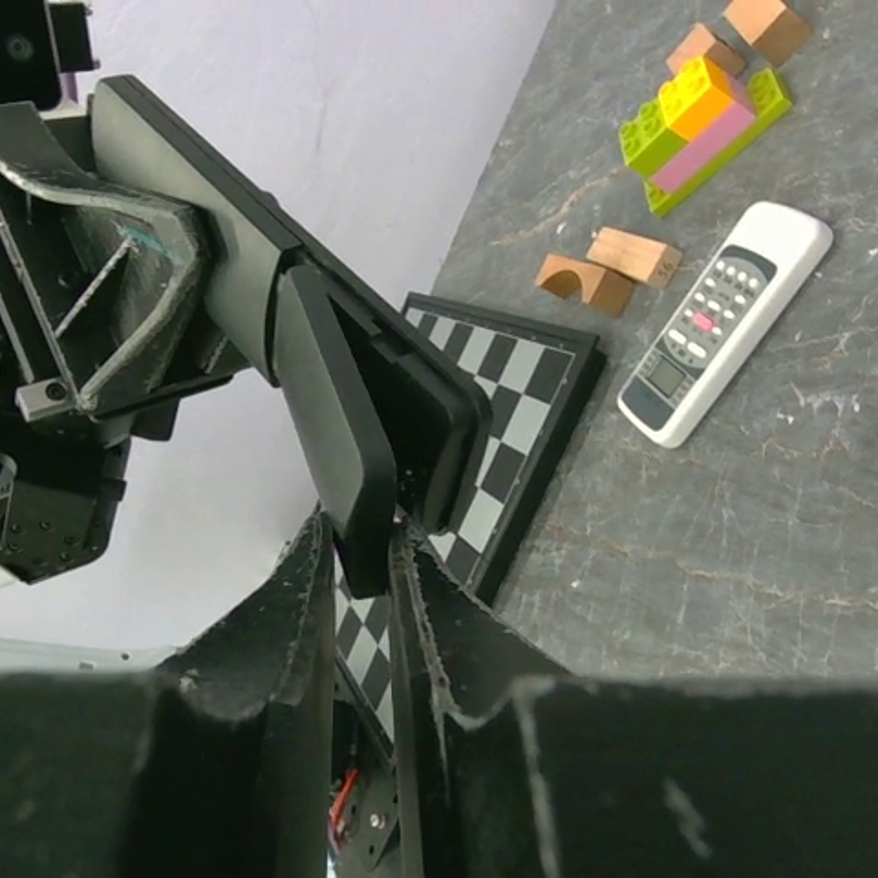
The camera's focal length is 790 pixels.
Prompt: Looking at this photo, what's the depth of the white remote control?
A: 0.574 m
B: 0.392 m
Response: B

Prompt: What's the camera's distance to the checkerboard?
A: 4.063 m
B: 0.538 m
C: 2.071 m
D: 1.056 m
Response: B

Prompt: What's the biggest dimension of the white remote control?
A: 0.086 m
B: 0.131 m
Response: B

